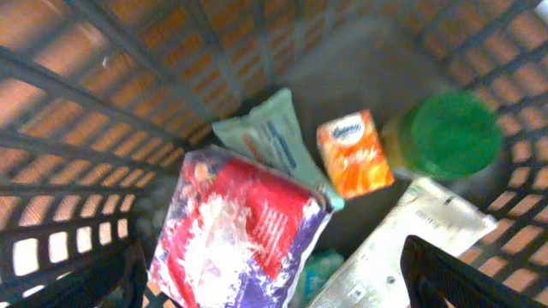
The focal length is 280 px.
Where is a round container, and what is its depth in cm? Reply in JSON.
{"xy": [442, 139], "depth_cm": 20.6}
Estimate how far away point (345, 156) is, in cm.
26.2
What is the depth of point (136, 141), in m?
0.204
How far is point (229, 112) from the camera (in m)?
0.273
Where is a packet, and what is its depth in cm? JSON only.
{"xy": [348, 145], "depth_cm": 26.3}
